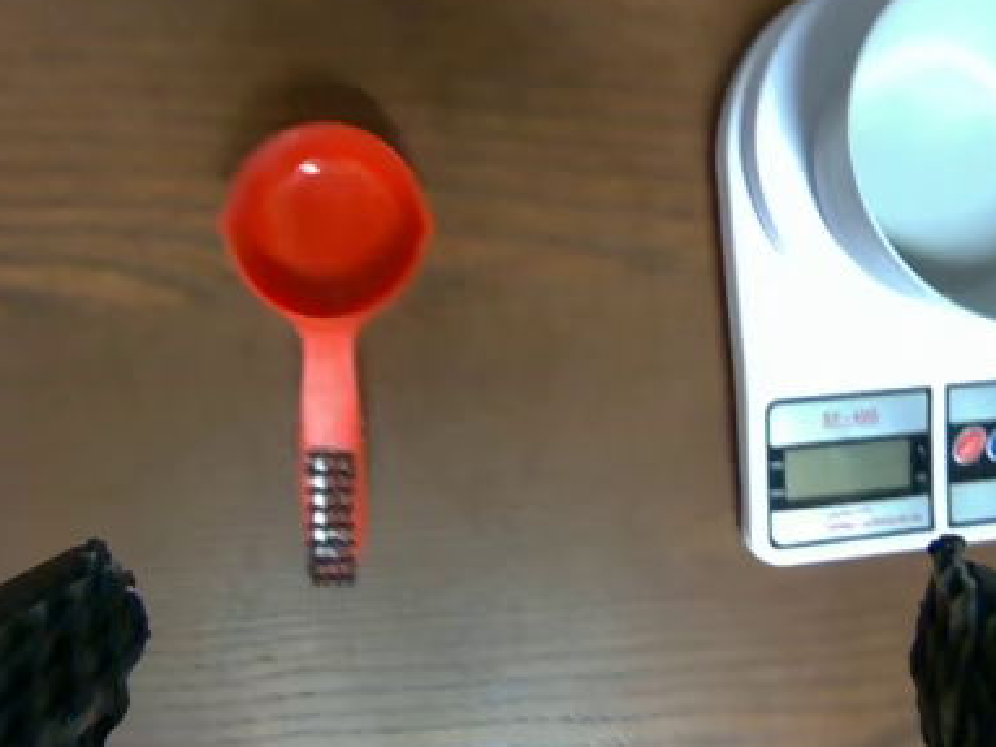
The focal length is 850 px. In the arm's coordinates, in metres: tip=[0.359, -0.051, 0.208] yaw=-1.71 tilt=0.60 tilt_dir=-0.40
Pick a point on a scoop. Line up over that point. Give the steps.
Scoop: at (328, 225)
Spot straight below the gripper: (427, 471)
Gap right in the picture ≈ -0.037 m
Gap up in the picture ≈ 0.086 m
Picture right, in the arm's axes = (cos(yaw), sin(yaw)) = (cos(-1.71), sin(-1.71)) = (-0.139, -0.990)
Picture up, in the arm's axes = (-sin(yaw), cos(yaw)) = (0.990, -0.139)
Move = gap right × picture right + gap up × picture up = -0.037 × (-0.139, -0.990) + 0.086 × (0.990, -0.139) = (0.090, 0.025) m
Target = tip + move = (0.359, -0.051) + (0.090, 0.025) = (0.449, -0.026) m
Length of the move = √(0.090² + 0.025²) = 0.093 m
Lined up before moving (within 0.02 m)? 0.093 ≥ 0.02, so no
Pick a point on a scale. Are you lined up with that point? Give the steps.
Scale: at (924, 412)
Spot straight below the gripper: (427, 471)
Gap right in the picture ≈ 0.184 m
Gap up in the picture ≈ 0.023 m
Picture right, in the arm's axes = (cos(yaw), sin(yaw)) = (cos(-1.71), sin(-1.71)) = (-0.139, -0.990)
Picture up, in the arm's axes = (-sin(yaw), cos(yaw)) = (0.990, -0.139)
Move = gap right × picture right + gap up × picture up = 0.184 × (-0.139, -0.990) + 0.023 × (0.990, -0.139) = (-0.003, -0.185) m
Target = tip + move = (0.359, -0.051) + (-0.003, -0.185) = (0.356, -0.236) m
Length of the move = √((-0.003)² + (-0.185)²) = 0.185 m
Lined up (within 0.02 m)? 0.185 ≥ 0.02, so no
